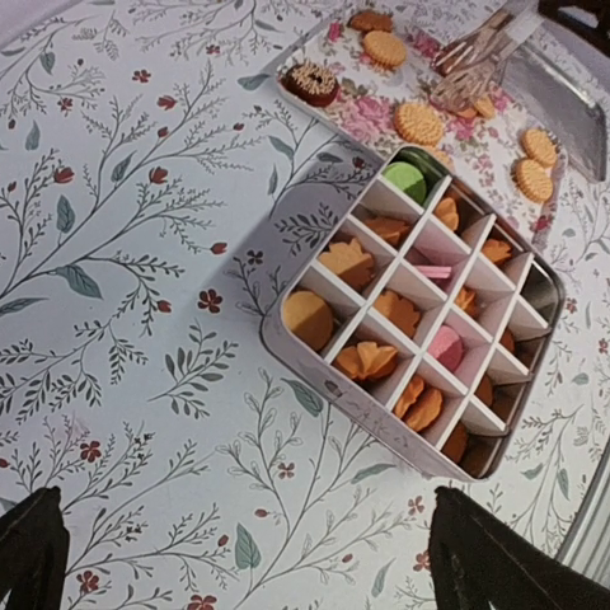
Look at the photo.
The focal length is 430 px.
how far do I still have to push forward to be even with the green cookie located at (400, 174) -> 25.7 centimeters along the approach axis.
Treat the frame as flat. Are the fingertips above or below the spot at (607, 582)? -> The fingertips appear above the spot at (607, 582) in the frame.
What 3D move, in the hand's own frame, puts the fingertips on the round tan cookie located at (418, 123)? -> The gripper should go 15.4 centimeters right, 8.0 centimeters up and 32.2 centimeters forward.
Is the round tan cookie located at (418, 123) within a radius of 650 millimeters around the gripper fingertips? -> yep
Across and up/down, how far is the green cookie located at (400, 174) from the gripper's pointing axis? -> To line the gripper up with the green cookie located at (400, 174) in its own frame, it should move 11.7 centimeters right and 4.1 centimeters up.
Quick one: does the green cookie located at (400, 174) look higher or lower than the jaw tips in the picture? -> In the picture, the green cookie located at (400, 174) appears higher than the jaw tips.
